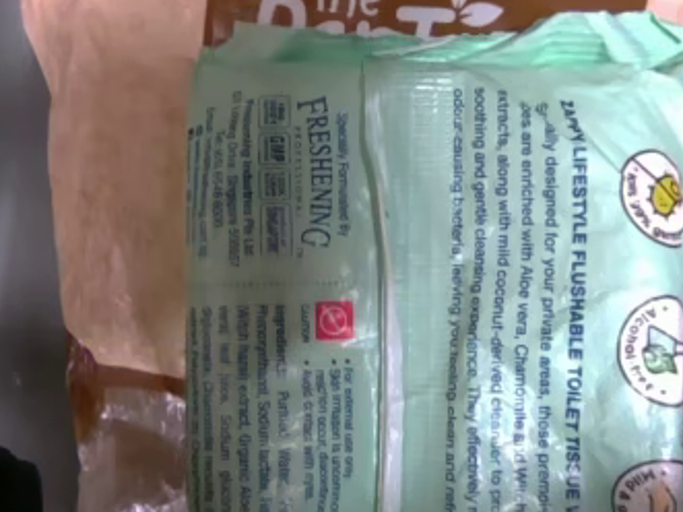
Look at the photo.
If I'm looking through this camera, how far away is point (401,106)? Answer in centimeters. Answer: 7.8 centimetres
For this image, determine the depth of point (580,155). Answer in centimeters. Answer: 7.8 centimetres
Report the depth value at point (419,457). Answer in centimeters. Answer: 7.9 centimetres
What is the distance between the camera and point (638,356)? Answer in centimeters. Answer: 7.8 centimetres
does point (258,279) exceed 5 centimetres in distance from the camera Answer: Yes
